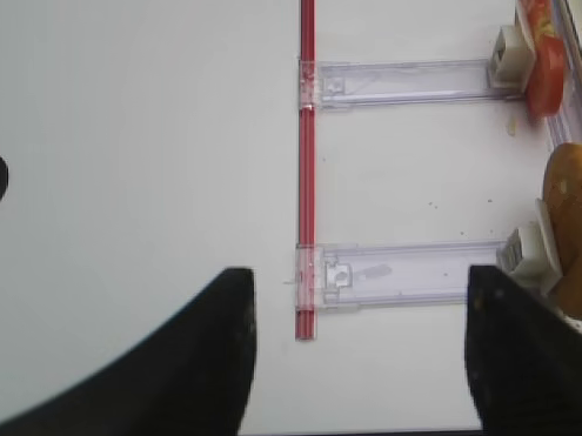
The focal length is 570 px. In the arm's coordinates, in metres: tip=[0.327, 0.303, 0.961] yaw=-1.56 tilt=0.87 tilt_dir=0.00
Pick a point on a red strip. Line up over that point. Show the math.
Red strip: pixel (305, 297)
Spot straight below the gripper: (353, 413)
Gap right in the image ≈ -0.027 m
Gap up in the image ≈ 0.061 m
Image right, in the arm's axes = (cos(yaw), sin(yaw)) = (cos(-1.56), sin(-1.56)) = (0.011, -1.000)
Image up, in the arm's axes = (-sin(yaw), cos(yaw)) = (1.000, 0.011)
Move = gap right × image right + gap up × image up = -0.027 × (0.011, -1.000) + 0.061 × (1.000, 0.011) = (0.061, 0.028) m
Goal = tip + move = (0.327, 0.303) + (0.061, 0.028) = (0.388, 0.331) m
Distance to move = √(0.061² + 0.028²) = 0.067 m
Lined up to begin with (within 0.02 m)? 0.067 ≥ 0.02, so no
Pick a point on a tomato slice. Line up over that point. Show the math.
Tomato slice: pixel (546, 84)
Spot straight below the gripper: (353, 413)
Gap right in the image ≈ 0.116 m
Gap up in the image ≈ 0.175 m
Image right, in the arm's axes = (cos(yaw), sin(yaw)) = (cos(-1.56), sin(-1.56)) = (0.011, -1.000)
Image up, in the arm's axes = (-sin(yaw), cos(yaw)) = (1.000, 0.011)
Move = gap right × image right + gap up × image up = 0.116 × (0.011, -1.000) + 0.175 × (1.000, 0.011) = (0.176, -0.114) m
Goal = tip + move = (0.327, 0.303) + (0.176, -0.114) = (0.503, 0.189) m
Distance to move = √(0.176² + (-0.114)²) = 0.210 m
Lined up to begin with (within 0.02 m)? 0.210 ≥ 0.02, so no
